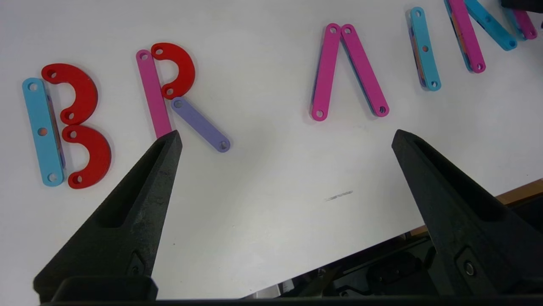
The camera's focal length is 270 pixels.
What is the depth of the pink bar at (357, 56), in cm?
35.6
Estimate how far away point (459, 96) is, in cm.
38.5
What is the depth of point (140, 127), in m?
0.320
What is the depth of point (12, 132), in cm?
30.0
